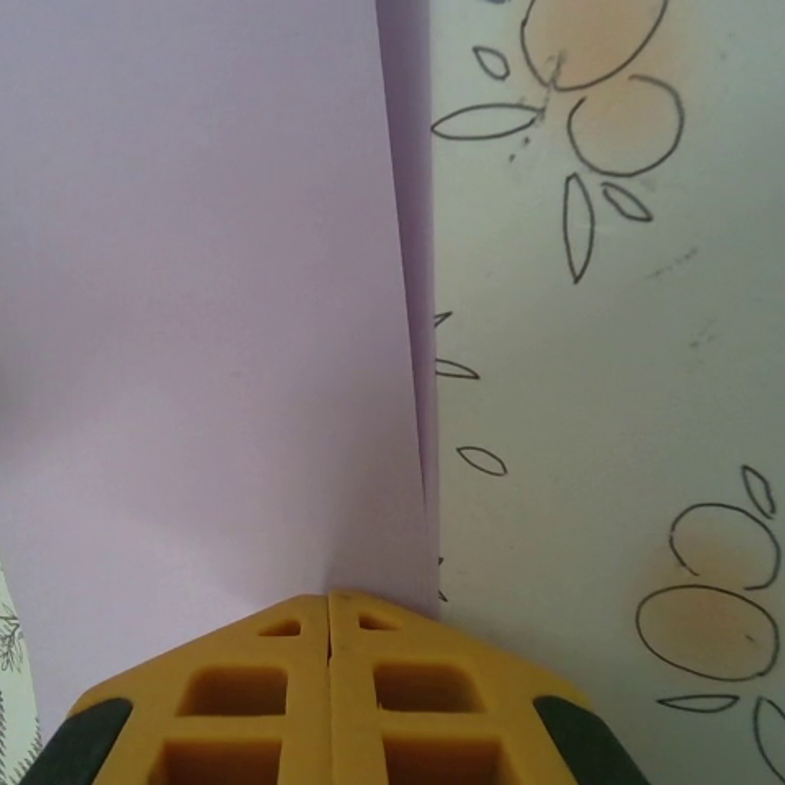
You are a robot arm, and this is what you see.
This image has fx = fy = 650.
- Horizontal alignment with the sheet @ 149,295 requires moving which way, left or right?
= left
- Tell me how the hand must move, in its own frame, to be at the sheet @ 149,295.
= Left by 0.027m, up by 0.043m, forward by 0.022m
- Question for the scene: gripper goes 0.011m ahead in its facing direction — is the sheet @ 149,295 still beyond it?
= Yes
